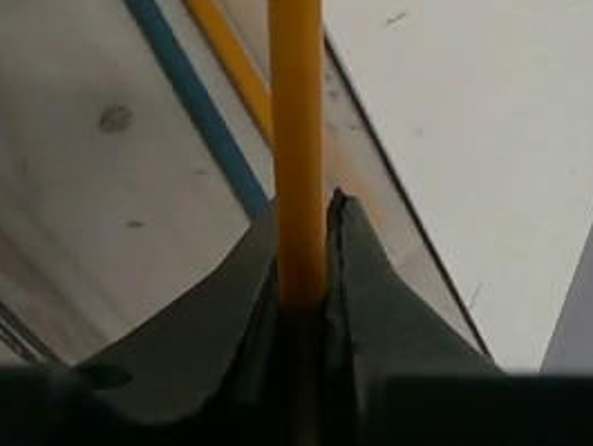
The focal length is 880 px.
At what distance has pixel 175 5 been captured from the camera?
212 millimetres

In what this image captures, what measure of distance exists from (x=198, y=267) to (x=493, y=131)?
110 millimetres

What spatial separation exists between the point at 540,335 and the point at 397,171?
0.411ft

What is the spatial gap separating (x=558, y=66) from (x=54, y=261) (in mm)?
176

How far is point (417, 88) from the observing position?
0.266 m

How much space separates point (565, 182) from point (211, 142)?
15.3 cm

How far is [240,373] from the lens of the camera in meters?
0.079

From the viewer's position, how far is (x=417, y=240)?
29.7 cm

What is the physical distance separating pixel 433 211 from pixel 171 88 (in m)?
0.110

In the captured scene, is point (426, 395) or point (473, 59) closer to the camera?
point (426, 395)

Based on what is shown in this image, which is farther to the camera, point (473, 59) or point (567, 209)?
point (567, 209)

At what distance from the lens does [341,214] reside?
133 mm

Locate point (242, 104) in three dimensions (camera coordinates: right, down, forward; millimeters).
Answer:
(-14, -32, 236)

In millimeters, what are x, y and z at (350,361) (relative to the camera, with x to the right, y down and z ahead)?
(5, 12, 81)

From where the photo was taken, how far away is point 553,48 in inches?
11.35

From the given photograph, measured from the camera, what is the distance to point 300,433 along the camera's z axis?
107mm

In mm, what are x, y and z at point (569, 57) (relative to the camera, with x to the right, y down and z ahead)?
(95, -57, 295)

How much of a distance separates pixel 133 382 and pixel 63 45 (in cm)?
14.5

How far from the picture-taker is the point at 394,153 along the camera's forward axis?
0.273 meters

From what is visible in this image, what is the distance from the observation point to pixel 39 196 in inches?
8.60

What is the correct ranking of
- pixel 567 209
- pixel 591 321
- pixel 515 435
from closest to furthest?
pixel 515 435
pixel 567 209
pixel 591 321

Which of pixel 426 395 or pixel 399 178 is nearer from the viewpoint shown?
pixel 426 395

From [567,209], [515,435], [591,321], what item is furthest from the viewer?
[591,321]
